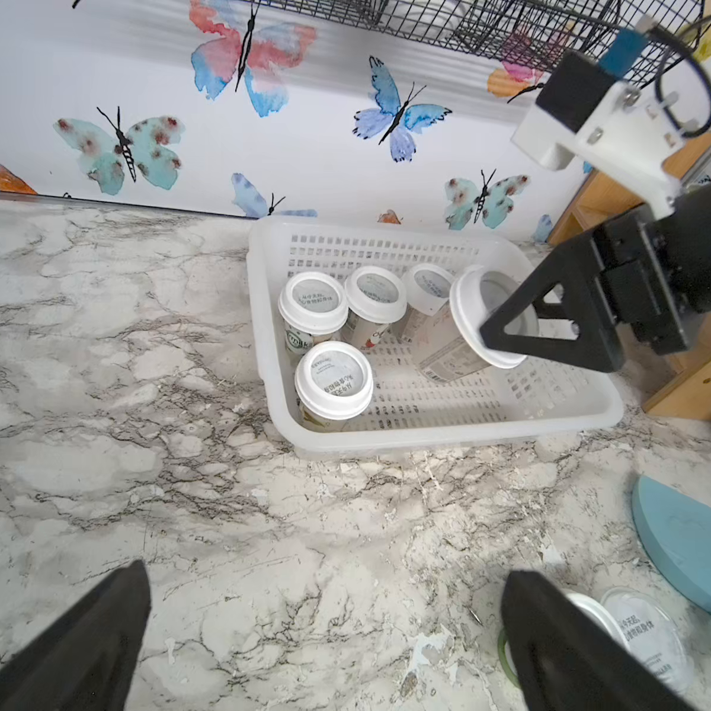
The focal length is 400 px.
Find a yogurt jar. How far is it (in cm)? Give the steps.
Position in the image: (332, 374)
Edges: (296, 392), (372, 378)
Size in the image = √((372 - 296)² + (392 - 378)²) = 77 px
Actual size ≈ 6.6 cm
Depth = focal length × actual size / size in the image = 400 × 6.6 / 77 = 34.3 cm
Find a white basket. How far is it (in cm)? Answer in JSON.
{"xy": [538, 398], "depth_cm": 43.5}
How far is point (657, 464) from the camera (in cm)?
49.2
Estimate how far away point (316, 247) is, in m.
0.456
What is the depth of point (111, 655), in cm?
8.3
